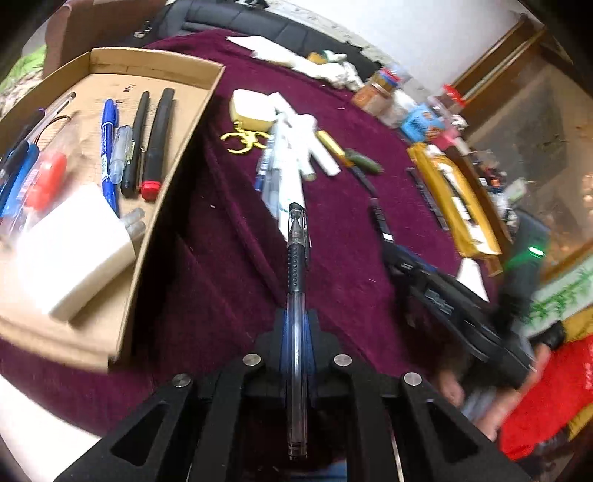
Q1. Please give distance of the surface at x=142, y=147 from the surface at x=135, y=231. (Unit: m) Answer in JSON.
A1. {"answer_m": 0.090}

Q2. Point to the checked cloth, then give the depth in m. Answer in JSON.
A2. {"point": null, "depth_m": null}

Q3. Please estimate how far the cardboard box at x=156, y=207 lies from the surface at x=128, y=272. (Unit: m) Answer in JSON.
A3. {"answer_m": 0.041}

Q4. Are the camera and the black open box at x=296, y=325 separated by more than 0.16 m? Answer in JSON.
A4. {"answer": null}

